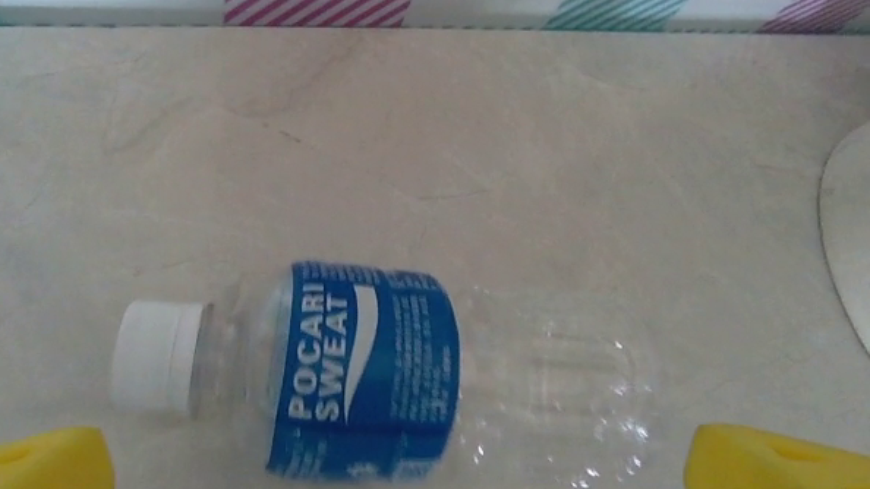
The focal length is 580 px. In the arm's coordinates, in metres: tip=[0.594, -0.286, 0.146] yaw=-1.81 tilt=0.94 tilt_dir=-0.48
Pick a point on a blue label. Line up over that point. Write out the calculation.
Blue label: pixel (369, 372)
Spot straight below the gripper: (322, 477)
Gap right in the picture ≈ 0.009 m
Gap up in the picture ≈ 0.024 m
Picture right, in the arm's axes = (cos(yaw), sin(yaw)) = (cos(-1.81), sin(-1.81)) = (-0.237, -0.972)
Picture up, in the arm's axes = (-sin(yaw), cos(yaw)) = (0.972, -0.237)
Move = gap right · picture right + gap up · picture up = 0.009 · (-0.237, -0.972) + 0.024 · (0.972, -0.237) = (0.021, -0.014) m
New position = tip + move = (0.594, -0.286) + (0.021, -0.014) = (0.615, -0.300) m
Distance to move = √(0.021² + (-0.014)²) = 0.025 m
Already lined up (within 0.02 m)? 0.025 ≥ 0.02, so no
